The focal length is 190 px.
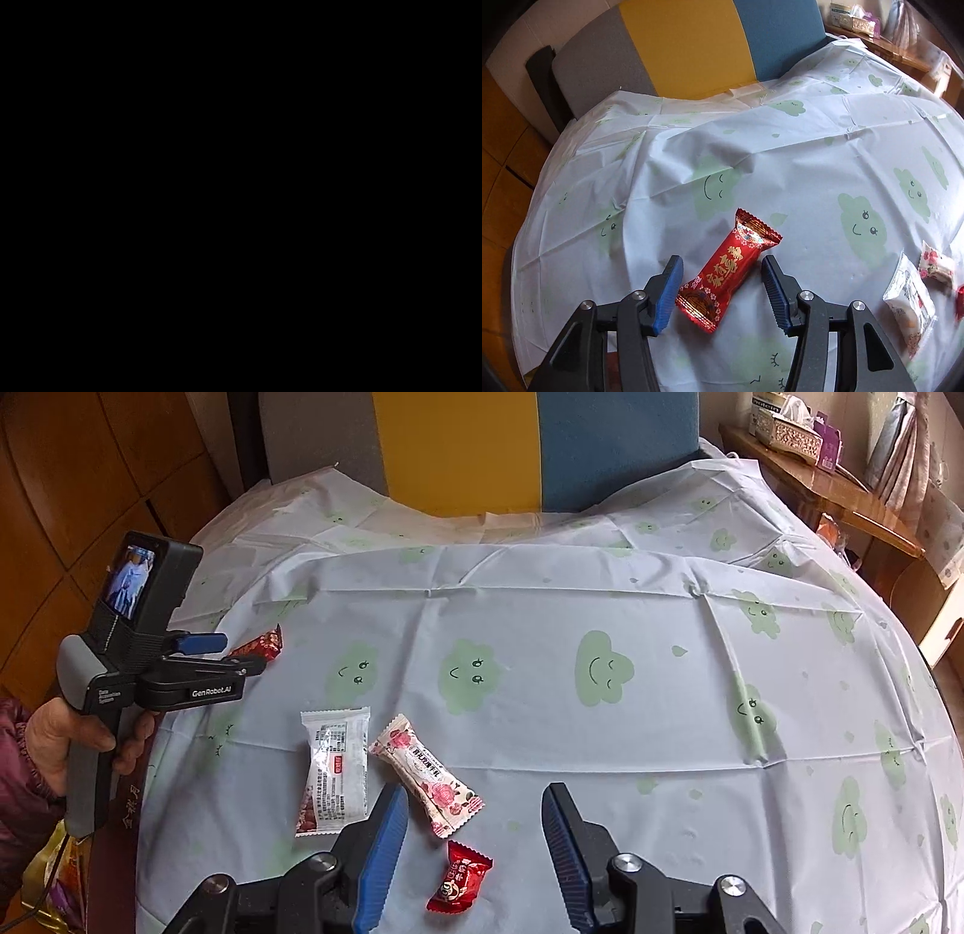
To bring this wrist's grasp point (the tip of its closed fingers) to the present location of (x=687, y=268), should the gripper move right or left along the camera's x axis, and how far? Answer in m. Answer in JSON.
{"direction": "left", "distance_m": 0.025}

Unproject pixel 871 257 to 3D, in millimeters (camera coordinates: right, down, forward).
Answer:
(116, 36, 104)

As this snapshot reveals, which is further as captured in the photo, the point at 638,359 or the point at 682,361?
the point at 682,361

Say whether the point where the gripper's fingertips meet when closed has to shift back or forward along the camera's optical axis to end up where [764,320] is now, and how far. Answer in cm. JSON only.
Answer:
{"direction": "back", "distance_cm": 2.6}

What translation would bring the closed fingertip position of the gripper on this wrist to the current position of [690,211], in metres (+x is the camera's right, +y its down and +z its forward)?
(-0.025, -0.034, 0.021)

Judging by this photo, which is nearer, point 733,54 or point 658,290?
point 658,290

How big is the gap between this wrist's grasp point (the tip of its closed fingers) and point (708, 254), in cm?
0.9

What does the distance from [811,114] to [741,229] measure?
0.166m

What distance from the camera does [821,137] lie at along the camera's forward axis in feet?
0.520

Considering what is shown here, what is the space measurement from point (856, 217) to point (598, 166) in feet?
1.072

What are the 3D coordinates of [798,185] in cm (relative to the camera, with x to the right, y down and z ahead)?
(6.3, -2.1, 14.1)

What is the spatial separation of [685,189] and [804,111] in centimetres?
16.5

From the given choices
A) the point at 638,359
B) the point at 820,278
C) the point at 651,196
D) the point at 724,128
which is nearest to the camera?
the point at 638,359

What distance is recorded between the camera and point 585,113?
1.719ft

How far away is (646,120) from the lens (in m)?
0.301

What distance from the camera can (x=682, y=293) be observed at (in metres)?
0.111

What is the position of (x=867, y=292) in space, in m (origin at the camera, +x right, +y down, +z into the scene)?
(0.107, 0.060, 0.093)

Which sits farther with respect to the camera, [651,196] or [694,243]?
[651,196]

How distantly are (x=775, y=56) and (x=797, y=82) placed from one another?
0.180 m

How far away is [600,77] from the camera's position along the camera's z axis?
44.0 cm

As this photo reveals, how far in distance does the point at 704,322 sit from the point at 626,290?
7.7 centimetres

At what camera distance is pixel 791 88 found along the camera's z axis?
430 millimetres

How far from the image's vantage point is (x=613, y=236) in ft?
0.527

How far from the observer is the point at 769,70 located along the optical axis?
0.535 meters

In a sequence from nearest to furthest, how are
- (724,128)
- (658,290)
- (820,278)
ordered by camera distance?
(658,290) → (820,278) → (724,128)

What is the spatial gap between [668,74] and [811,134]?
599 mm

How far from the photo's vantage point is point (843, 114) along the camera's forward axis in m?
0.169
